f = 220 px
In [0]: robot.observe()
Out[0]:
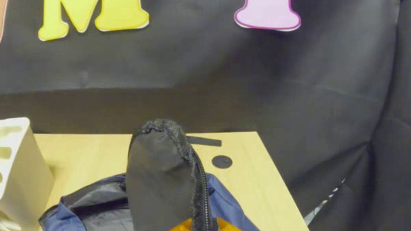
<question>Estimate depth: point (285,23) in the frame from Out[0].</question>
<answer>54.0 cm</answer>
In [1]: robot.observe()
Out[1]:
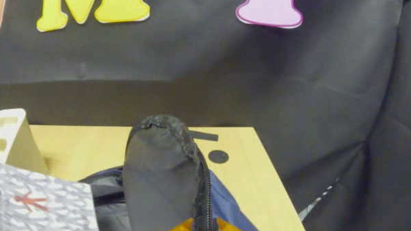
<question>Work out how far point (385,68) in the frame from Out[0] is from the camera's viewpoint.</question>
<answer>59.1 cm</answer>
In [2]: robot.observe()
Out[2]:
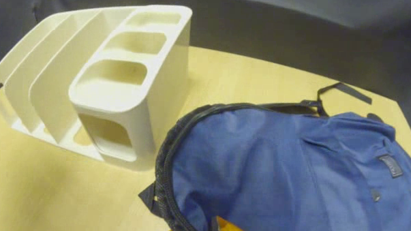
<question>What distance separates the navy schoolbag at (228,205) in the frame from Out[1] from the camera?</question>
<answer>39.8 cm</answer>
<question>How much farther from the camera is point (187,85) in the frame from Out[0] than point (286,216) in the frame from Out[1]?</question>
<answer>19.9 cm</answer>
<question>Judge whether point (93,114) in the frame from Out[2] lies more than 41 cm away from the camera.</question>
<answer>no</answer>
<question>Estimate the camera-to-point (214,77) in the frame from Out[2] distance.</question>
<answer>58.3 cm</answer>
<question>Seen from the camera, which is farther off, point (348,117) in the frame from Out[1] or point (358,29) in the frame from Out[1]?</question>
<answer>point (348,117) in the frame from Out[1]</answer>
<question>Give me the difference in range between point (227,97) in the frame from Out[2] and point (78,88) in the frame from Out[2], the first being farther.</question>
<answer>27.4 cm</answer>
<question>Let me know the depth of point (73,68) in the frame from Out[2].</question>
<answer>37.1 cm</answer>
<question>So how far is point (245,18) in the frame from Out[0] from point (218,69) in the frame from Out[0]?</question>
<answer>17.9 cm</answer>
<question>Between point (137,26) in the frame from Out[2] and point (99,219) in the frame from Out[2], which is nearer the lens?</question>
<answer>point (99,219) in the frame from Out[2]</answer>
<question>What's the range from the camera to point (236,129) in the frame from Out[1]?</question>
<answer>77.4 cm</answer>
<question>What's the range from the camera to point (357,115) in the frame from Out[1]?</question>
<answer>68.5 cm</answer>
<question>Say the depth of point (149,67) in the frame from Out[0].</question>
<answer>60.2 cm</answer>
